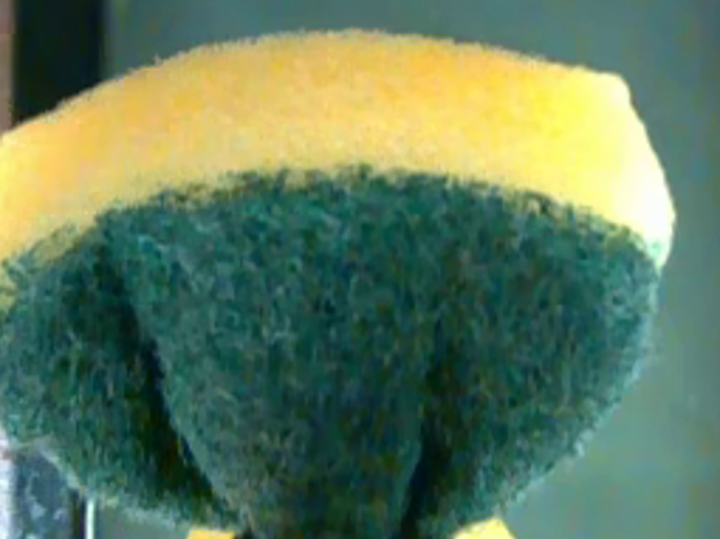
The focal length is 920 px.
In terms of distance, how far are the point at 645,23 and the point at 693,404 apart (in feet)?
0.311

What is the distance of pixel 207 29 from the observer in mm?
221

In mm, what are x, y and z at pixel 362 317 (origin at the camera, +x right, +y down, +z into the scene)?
(0, 3, 67)

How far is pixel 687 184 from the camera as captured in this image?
222mm

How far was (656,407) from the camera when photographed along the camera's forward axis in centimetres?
23.3

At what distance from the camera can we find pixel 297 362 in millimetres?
68

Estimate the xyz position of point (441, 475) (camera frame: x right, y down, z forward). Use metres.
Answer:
(0.007, 0.016, 0.076)

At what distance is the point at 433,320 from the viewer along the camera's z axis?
0.225ft

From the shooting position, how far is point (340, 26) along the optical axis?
22.0cm

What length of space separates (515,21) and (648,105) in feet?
0.125

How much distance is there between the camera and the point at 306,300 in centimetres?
6.6

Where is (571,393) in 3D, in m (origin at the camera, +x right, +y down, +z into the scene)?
(0.017, 0.010, 0.074)

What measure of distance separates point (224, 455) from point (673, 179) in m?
0.177

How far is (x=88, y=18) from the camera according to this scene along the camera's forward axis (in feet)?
0.704

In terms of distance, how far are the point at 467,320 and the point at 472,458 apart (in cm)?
1.3

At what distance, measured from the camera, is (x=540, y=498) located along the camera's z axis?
23.9cm
